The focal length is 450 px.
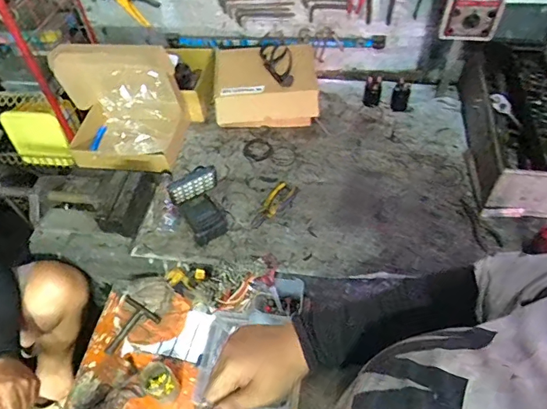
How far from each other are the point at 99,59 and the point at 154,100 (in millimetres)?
164

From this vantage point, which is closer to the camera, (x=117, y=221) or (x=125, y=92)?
(x=117, y=221)

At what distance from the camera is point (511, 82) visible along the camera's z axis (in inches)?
44.41

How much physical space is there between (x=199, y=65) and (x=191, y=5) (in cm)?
17.2

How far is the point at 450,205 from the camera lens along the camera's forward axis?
1069 millimetres

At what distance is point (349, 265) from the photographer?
0.991 m

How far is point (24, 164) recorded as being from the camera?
1512 mm

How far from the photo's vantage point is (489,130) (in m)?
1.083

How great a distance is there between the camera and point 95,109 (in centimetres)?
126.1

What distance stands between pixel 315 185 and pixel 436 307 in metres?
0.728

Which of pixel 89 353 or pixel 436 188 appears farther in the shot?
pixel 436 188

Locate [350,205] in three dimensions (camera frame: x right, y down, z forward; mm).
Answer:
(189, 2, 1091)

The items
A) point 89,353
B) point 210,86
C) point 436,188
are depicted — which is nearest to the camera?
point 89,353

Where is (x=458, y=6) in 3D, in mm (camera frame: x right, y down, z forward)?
(408, -437, 979)

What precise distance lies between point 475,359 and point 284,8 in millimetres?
1146

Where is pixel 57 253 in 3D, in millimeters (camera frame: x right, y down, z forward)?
(-520, 119, 1075)

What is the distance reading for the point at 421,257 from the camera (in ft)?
3.259

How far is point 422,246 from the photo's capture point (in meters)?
1.012

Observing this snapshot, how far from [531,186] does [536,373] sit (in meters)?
0.836

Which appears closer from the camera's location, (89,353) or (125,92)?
(89,353)

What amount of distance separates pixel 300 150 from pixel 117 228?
50.6 centimetres

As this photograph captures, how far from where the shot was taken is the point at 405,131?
1.207 meters

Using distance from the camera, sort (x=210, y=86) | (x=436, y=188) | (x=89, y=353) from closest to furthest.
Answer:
(x=89, y=353)
(x=436, y=188)
(x=210, y=86)
